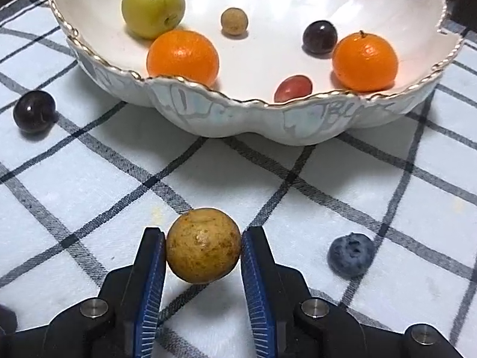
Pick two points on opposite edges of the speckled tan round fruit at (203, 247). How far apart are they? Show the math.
Real size ≈ 2.5 cm
Endpoints: (203, 208), (203, 283)
Size in the image = 283 - 208 = 75 px
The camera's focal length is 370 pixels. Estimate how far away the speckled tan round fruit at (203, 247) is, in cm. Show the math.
Distance = focal length · real size / size in the image = 370 · 2.5 / 75 = 12.3 cm
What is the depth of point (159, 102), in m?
0.171
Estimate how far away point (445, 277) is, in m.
0.152
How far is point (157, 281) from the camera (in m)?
0.100
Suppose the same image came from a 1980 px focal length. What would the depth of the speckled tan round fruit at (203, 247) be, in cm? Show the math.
Distance = focal length · real size / size in the image = 1980 · 2.5 / 75 = 66.0 cm
